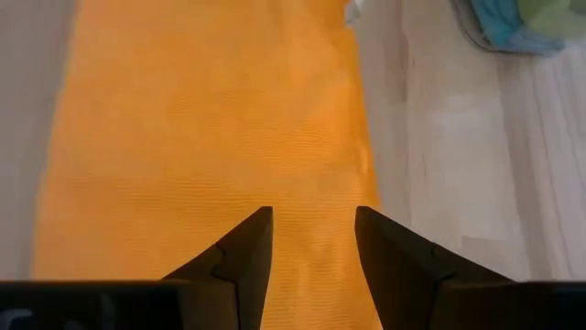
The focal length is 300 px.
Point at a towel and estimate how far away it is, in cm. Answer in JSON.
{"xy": [202, 137], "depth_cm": 18.8}
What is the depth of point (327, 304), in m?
0.185
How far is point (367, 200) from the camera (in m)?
0.212
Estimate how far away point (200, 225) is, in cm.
17.4
